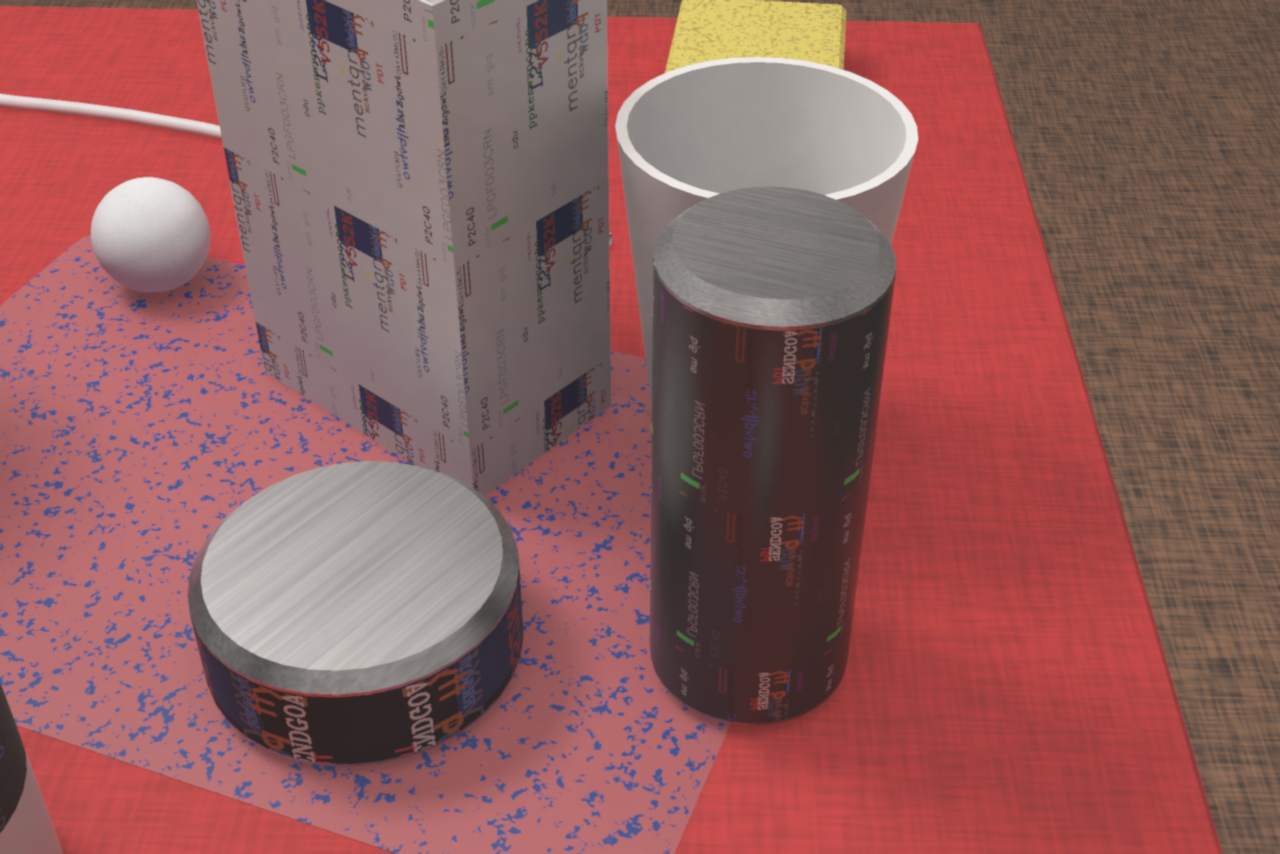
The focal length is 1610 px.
Input: Is the gap between the camera and the can at pixel (x=358, y=612) smaller than 80 centimeters?
Output: yes
Input: Is the gap between the camera and the ball at pixel (x=150, y=235) smaller than 40 centimeters?
Output: no
Input: Is the gap between the camera and point (x=866, y=677) smaller than 83 centimeters?
Output: yes
Input: Is the gap between the camera and point (x=361, y=111) smaller than 28 centimeters?
Output: no
Input: Is the gap between the camera and point (x=220, y=507) smaller than 70 centimeters?
Output: yes
